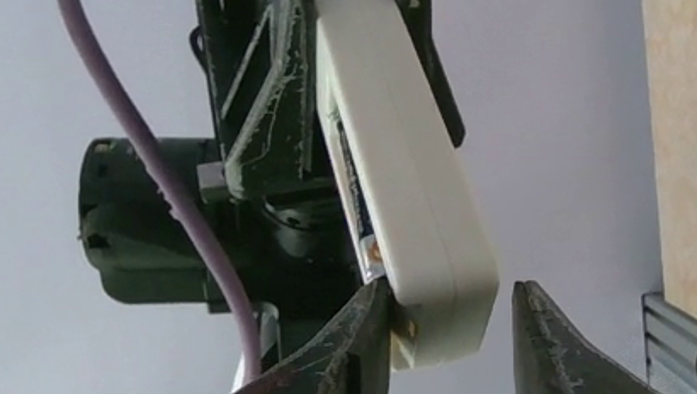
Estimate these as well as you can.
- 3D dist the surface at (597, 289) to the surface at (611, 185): 11 cm.
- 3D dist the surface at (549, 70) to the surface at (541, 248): 19 cm.
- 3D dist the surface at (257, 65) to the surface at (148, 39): 58 cm.
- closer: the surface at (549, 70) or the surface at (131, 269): The surface at (131, 269).
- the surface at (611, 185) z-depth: 75 cm.
